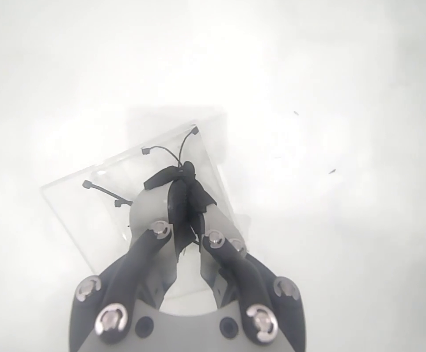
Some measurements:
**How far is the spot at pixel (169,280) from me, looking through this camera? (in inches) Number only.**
3.6

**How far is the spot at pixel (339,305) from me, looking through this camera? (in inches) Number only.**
6.8

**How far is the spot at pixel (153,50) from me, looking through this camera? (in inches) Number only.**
4.8

